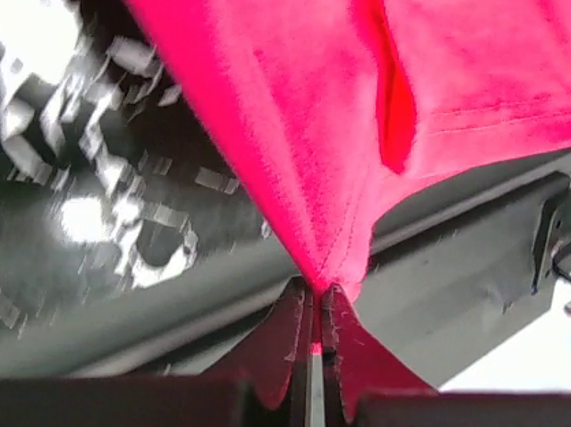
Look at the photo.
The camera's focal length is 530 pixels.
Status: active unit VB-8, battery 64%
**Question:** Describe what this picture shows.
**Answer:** A dark gripper pinches a bright pink piece of fabric above a dark, shiny surface with white reflections.

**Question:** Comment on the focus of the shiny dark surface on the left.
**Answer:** It's blurry, with bright glare.

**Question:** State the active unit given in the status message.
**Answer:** VB-8

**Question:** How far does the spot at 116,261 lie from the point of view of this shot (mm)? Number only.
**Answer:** 185

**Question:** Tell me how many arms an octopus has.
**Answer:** An octopus has eight arms.

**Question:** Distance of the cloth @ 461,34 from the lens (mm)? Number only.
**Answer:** 209

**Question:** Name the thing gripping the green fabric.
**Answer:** The fabric is pink, not green; a dark gripper holds it.

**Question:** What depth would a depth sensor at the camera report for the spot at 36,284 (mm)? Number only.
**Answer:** 172

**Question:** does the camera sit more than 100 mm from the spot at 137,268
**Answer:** Yes

